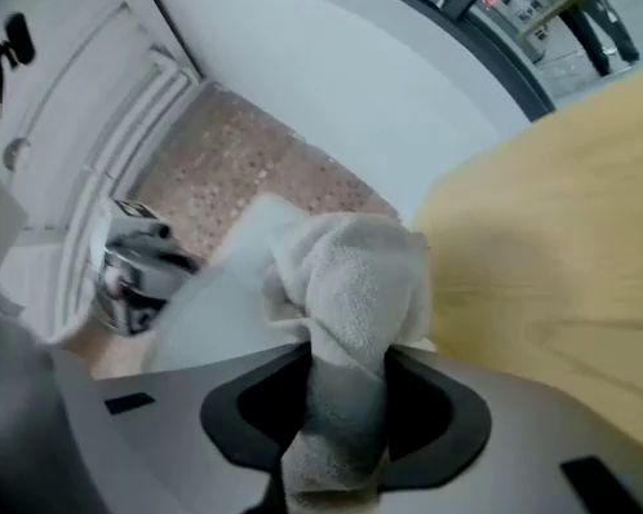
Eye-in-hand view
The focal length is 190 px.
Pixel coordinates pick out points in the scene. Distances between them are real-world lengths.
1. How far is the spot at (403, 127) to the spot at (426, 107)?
roughly 0.170 meters
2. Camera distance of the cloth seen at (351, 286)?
roughly 0.099 meters
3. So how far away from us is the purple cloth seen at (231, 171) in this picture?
not found
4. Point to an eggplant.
not in the image
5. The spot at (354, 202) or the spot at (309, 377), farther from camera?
the spot at (354, 202)
